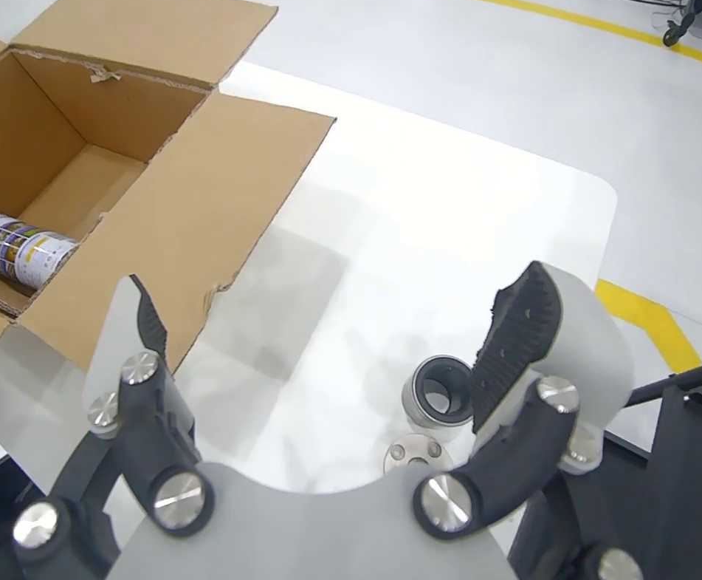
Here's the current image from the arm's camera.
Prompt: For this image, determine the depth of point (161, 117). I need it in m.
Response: 0.340 m

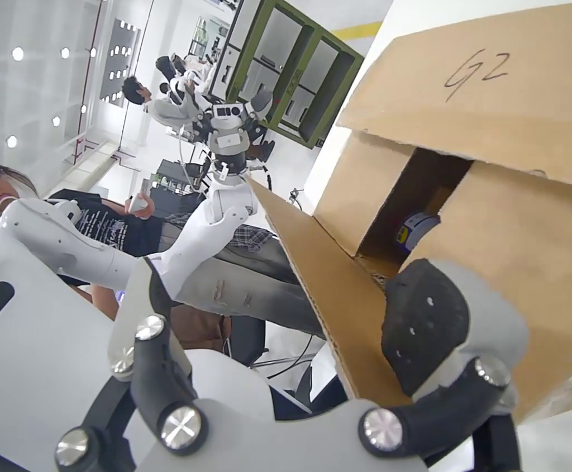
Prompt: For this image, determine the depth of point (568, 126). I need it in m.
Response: 0.122 m

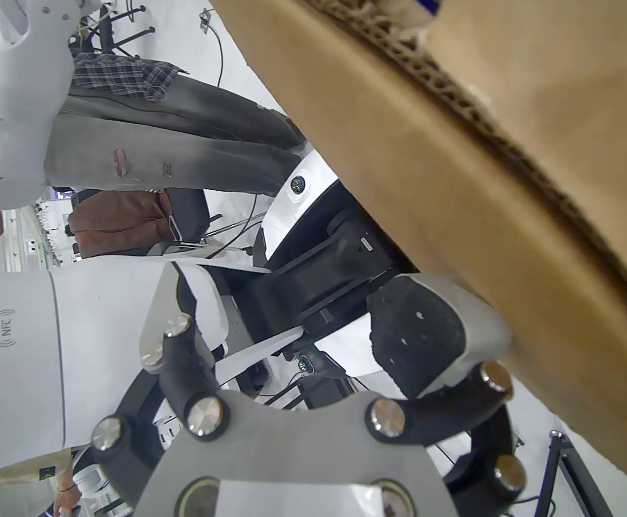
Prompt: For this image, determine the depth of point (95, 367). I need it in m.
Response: 0.235 m

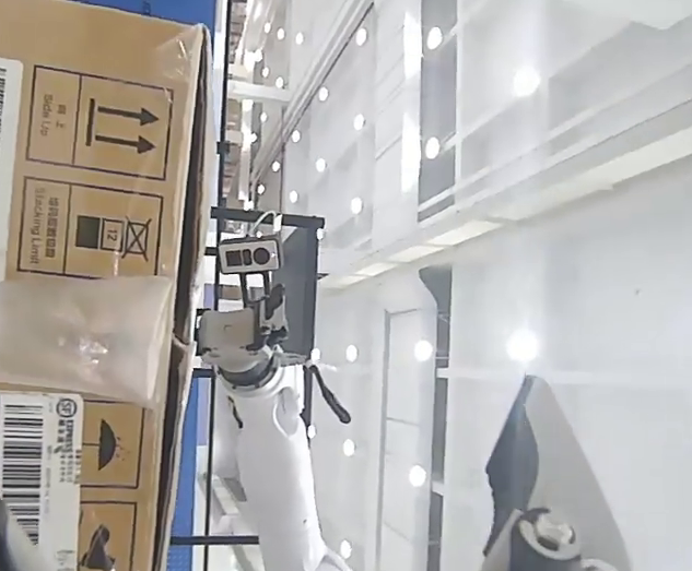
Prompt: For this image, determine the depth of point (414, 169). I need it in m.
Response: 5.905 m

